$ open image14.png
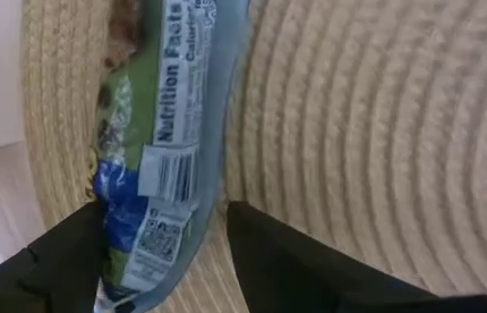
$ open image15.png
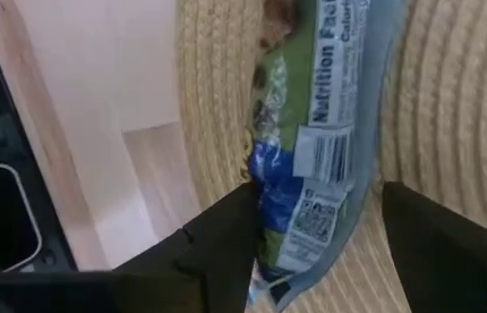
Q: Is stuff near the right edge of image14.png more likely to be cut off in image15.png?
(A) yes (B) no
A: A
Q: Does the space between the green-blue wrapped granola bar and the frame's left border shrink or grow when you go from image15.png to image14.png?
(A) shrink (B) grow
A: A
